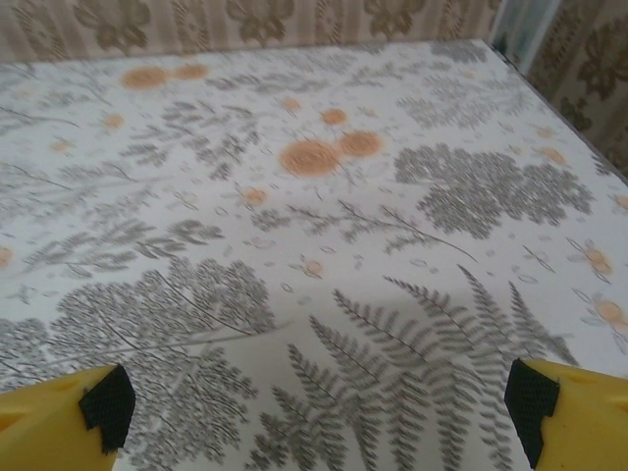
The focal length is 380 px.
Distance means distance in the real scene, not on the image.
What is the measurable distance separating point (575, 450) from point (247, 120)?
0.281 metres

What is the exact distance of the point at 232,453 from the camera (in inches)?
5.98

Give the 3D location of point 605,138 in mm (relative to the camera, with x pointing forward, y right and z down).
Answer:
(351, 268, -89)

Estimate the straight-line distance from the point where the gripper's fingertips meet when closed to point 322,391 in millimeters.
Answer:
82

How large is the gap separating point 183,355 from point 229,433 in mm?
42

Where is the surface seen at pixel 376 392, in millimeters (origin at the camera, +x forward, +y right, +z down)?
(169, 26, 70)

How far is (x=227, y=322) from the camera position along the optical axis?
0.617 ft

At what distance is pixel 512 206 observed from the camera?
9.66 inches

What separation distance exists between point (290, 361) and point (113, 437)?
0.099 meters

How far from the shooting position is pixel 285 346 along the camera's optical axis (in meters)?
0.181

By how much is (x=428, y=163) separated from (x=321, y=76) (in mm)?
141

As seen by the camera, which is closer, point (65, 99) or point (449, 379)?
point (449, 379)

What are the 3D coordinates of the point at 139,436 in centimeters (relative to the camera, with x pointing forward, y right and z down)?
(15.5, -7.2, 8.2)

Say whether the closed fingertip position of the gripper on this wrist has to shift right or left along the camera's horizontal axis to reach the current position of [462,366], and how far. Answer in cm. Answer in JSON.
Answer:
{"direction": "right", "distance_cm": 6.7}

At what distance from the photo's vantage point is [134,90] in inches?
12.68

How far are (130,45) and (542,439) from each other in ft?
1.488

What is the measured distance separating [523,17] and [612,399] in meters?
0.455

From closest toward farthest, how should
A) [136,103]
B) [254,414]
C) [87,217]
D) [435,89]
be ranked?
[254,414], [87,217], [136,103], [435,89]

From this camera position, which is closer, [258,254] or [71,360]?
[71,360]

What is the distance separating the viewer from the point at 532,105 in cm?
32.4

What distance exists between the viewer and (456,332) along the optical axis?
0.189m

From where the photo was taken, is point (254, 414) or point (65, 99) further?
point (65, 99)

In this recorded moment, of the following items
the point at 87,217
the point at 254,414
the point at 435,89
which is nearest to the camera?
the point at 254,414

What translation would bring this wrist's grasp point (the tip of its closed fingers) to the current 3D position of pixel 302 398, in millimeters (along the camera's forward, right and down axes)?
(73, -7, 36)

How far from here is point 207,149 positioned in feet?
0.898

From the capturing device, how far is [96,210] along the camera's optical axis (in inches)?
9.19

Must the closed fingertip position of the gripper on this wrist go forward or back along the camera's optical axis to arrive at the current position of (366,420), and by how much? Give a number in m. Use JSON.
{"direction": "forward", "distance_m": 0.068}
